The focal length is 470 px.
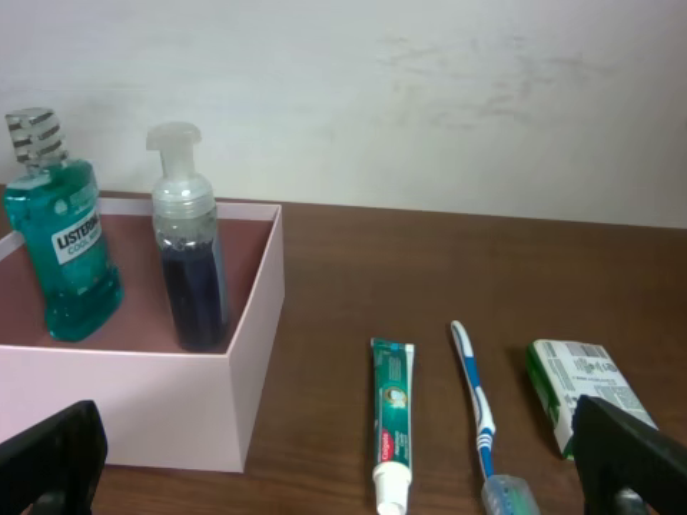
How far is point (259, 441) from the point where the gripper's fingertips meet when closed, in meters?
0.224

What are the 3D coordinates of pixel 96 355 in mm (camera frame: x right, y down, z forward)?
(-124, 49, 228)

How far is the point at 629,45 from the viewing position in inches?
20.10

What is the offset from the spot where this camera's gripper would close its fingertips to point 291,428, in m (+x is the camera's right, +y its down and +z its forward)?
(-0.031, 0.079, 0.211)

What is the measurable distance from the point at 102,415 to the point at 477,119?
1.639ft

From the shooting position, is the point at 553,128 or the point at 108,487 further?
the point at 553,128

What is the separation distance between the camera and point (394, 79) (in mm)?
550

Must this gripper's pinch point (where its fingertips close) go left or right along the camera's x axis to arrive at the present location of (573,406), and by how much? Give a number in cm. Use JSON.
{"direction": "right", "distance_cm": 14.9}

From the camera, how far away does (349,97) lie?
1.853ft

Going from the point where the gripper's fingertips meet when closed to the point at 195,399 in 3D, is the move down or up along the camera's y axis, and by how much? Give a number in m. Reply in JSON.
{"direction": "down", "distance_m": 0.040}

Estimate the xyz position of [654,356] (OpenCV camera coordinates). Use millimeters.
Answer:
(253, 81, 385)

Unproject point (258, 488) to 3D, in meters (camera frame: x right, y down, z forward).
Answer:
(-0.050, 0.135, 0.268)

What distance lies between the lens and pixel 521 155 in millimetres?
581

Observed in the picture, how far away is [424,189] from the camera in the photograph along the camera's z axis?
2.020ft

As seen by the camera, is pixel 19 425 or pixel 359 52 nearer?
pixel 19 425

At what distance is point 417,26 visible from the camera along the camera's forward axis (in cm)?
52.0

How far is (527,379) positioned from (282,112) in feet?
1.367

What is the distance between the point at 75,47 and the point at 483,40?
495 millimetres

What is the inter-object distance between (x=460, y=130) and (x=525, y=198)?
0.127m

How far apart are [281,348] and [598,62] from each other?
467 mm

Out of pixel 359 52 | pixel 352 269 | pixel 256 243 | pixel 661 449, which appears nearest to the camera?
pixel 661 449

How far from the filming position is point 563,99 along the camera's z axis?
0.545m

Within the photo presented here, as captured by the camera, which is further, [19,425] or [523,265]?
[523,265]

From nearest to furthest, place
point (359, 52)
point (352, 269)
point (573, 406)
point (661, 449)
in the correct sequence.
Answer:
point (661, 449) → point (573, 406) → point (352, 269) → point (359, 52)

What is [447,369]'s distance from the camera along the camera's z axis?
362mm

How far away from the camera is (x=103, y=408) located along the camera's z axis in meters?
0.246

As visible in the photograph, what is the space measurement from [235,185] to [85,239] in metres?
0.307
